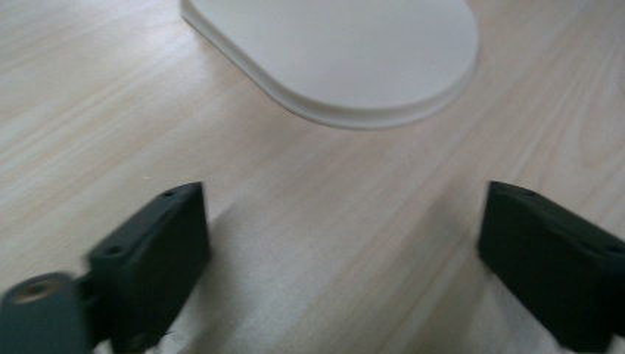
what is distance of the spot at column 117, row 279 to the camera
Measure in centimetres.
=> It's 5.7 centimetres away.
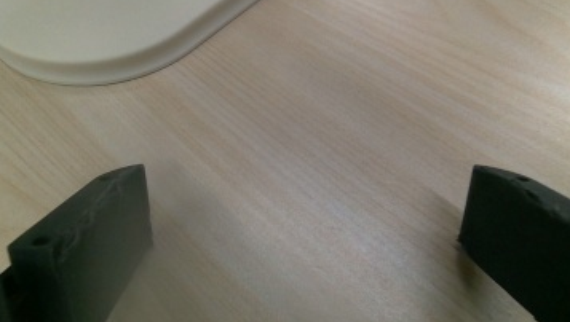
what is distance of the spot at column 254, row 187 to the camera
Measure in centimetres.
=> It's 10.8 centimetres away.
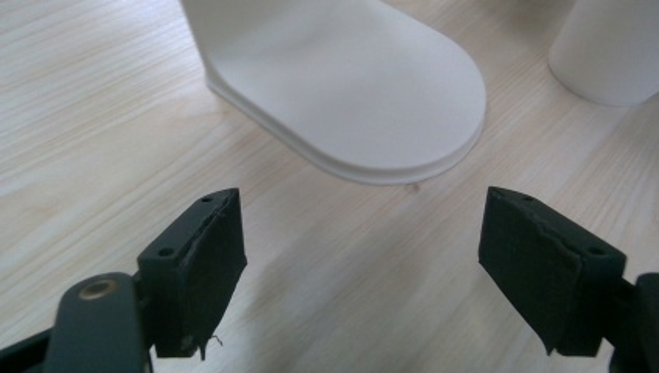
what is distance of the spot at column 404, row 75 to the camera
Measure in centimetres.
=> It's 17.8 centimetres away.
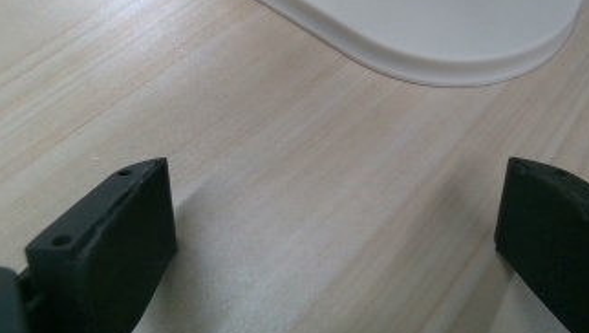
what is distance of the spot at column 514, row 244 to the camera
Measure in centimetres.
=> It's 8.8 centimetres away.
